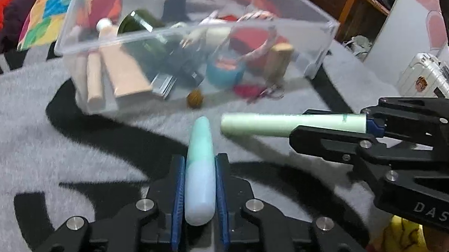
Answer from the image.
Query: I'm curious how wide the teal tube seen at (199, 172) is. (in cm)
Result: 1.5
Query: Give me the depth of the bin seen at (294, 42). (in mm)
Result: 200
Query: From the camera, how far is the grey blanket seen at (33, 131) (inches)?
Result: 6.3
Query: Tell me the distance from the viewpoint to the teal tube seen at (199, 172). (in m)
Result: 0.104
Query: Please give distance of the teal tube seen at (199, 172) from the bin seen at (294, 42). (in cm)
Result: 16.0
